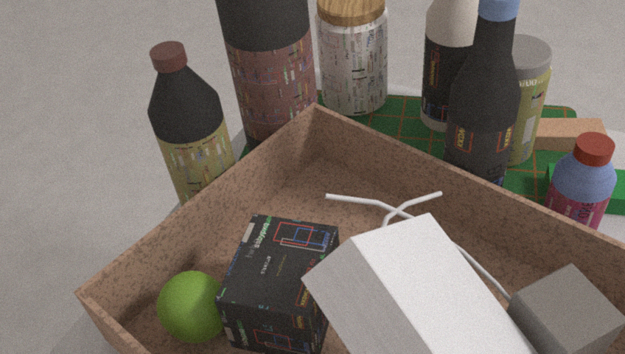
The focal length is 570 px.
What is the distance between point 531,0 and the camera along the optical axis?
2.051 m

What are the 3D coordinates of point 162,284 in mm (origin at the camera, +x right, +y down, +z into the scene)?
(-140, 100, 533)

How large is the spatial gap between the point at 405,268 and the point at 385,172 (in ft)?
0.877

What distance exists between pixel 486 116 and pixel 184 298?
0.952ft

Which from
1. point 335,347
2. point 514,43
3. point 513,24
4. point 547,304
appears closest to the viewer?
point 547,304

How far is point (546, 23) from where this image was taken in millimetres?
1933

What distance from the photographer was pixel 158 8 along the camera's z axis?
225.9 centimetres

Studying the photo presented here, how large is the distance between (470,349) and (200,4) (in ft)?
7.063

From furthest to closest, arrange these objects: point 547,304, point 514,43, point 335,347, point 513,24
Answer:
1. point 514,43
2. point 335,347
3. point 513,24
4. point 547,304

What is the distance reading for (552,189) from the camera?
0.510m

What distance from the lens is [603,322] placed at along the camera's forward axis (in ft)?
1.243

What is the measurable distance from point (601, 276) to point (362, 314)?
0.895 feet

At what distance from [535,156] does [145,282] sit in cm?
42.9

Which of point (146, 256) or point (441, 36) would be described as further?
point (441, 36)

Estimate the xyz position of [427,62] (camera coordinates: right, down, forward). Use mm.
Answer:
(126, -126, 625)

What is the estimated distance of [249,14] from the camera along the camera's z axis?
20.23 inches

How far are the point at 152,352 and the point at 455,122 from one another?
0.332m

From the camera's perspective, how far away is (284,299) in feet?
1.427

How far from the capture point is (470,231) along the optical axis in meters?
0.554

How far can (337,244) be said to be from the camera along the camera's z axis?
488 millimetres

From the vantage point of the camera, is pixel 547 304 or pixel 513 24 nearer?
pixel 547 304

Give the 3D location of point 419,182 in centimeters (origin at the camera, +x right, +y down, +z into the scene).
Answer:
(10.6, 0.5, 56.1)
